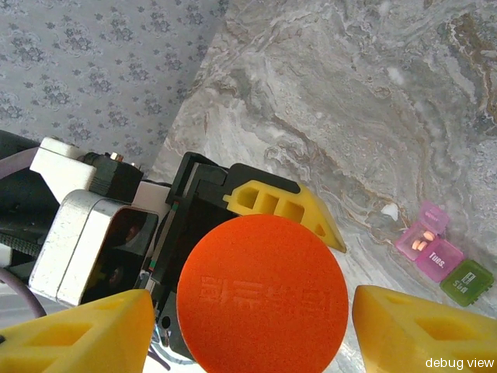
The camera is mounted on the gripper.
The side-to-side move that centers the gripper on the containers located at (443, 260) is 19.7 cm right.
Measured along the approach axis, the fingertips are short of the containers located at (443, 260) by 17.5 cm.
